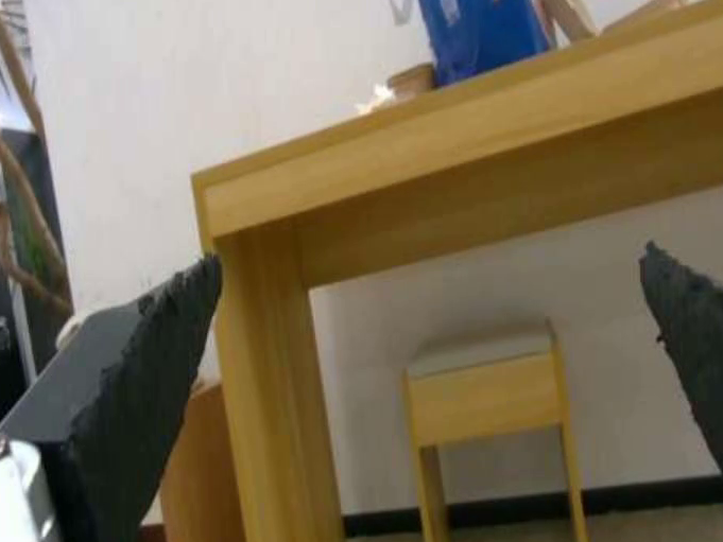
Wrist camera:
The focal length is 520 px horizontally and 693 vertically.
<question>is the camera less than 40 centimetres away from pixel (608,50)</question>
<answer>nope</answer>
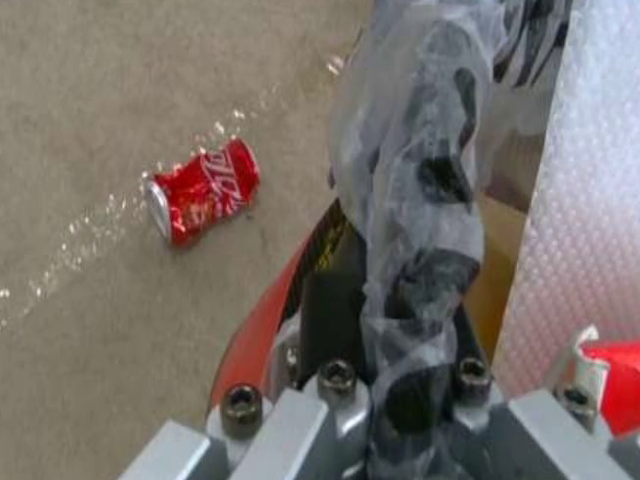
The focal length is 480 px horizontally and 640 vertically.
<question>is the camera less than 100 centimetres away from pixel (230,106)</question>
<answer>yep</answer>
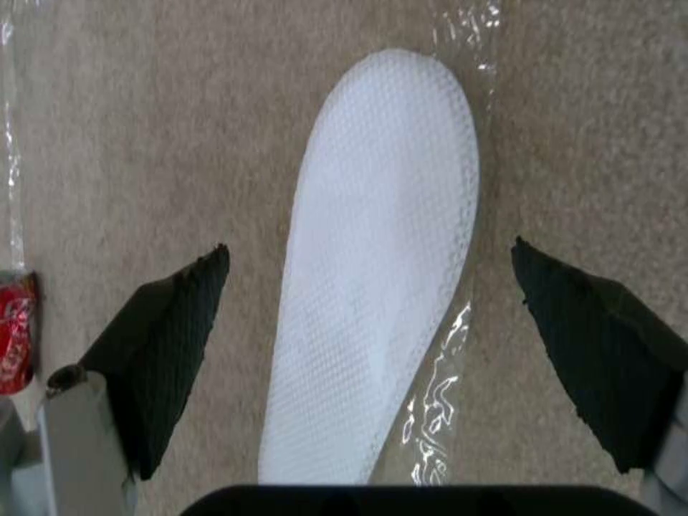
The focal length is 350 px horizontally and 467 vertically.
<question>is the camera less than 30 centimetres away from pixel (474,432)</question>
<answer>yep</answer>
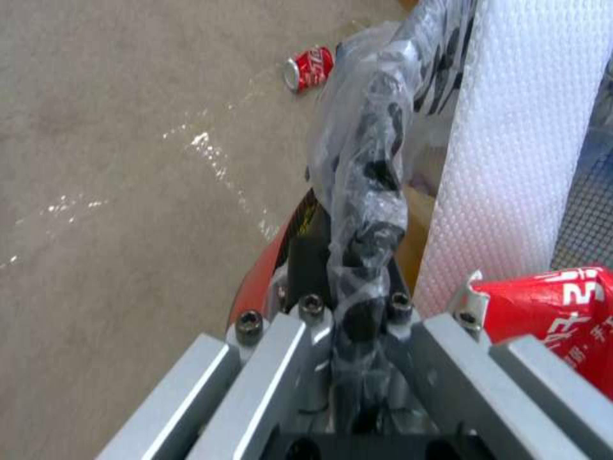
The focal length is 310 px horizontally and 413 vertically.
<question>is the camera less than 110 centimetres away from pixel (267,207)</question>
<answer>yep</answer>
